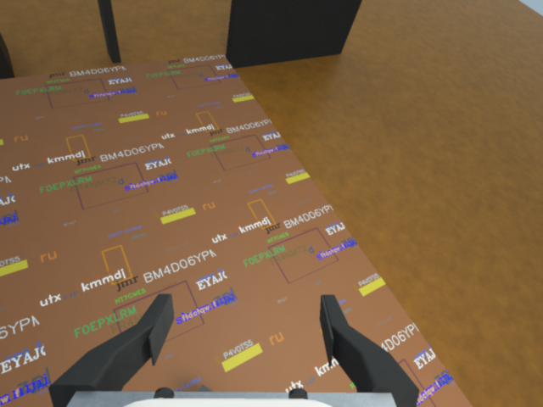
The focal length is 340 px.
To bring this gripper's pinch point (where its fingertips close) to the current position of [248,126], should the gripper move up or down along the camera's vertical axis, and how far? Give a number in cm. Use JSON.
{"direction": "up", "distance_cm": 19.4}

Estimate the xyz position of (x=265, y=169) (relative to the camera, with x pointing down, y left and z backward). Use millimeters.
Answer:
(-62, 10, -615)

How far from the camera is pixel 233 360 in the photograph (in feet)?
1.39

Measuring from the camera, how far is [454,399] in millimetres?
451

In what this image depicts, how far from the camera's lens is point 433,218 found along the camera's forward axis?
1577 mm

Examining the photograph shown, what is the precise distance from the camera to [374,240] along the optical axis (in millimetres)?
1434

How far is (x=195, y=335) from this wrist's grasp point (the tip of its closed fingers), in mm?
328

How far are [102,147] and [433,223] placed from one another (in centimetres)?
144.4

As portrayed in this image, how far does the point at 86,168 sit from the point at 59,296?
20.9 centimetres

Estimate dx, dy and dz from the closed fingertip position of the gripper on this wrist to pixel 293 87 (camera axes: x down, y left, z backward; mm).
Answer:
(-704, -139, -1794)

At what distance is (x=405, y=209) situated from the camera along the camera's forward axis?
1572 millimetres

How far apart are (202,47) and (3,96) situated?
5.148ft

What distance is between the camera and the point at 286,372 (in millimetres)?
427

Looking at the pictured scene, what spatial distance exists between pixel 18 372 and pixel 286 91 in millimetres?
1771

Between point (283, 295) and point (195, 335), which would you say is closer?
point (195, 335)

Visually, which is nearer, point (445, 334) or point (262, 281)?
point (262, 281)

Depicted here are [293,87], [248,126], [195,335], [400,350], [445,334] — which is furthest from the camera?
[293,87]

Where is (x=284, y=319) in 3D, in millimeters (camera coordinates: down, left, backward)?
(159, -18, -465)

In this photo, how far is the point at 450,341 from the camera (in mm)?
1244

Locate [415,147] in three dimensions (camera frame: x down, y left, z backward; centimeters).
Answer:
(-30.3, -78.5, -184.8)

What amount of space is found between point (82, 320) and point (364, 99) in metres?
1.93

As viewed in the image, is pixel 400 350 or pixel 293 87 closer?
pixel 400 350

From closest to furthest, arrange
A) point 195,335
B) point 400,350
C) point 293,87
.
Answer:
point 195,335
point 400,350
point 293,87

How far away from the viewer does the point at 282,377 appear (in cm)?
42.3

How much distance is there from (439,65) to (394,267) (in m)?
1.80

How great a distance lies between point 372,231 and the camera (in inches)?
57.36

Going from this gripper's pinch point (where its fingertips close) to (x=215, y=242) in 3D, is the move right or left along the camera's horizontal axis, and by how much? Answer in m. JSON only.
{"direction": "left", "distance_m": 0.073}
